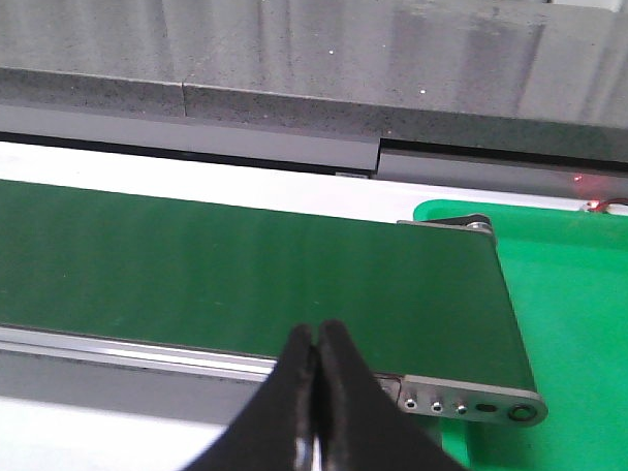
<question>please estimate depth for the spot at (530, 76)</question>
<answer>I'd say 0.641m.</answer>
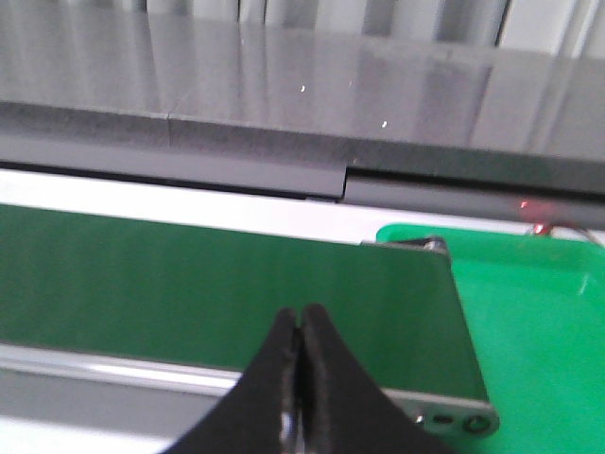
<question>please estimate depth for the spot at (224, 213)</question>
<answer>I'd say 0.570m.</answer>
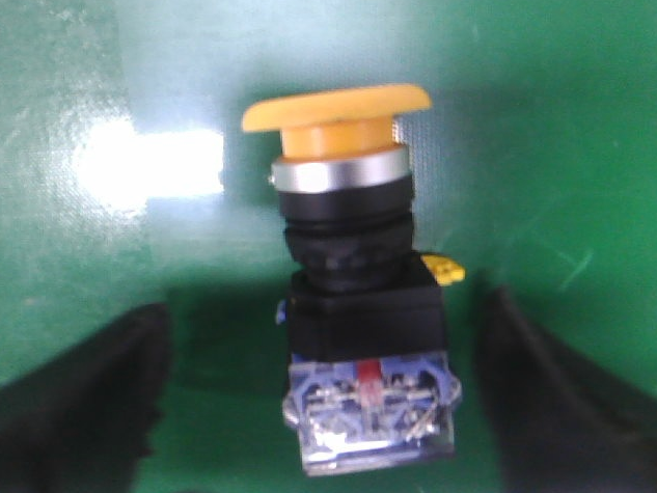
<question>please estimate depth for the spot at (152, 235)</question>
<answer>I'd say 0.129m.</answer>
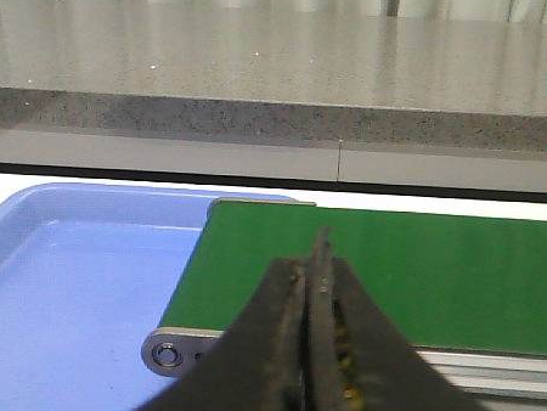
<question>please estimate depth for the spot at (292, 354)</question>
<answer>I'd say 0.089m.</answer>
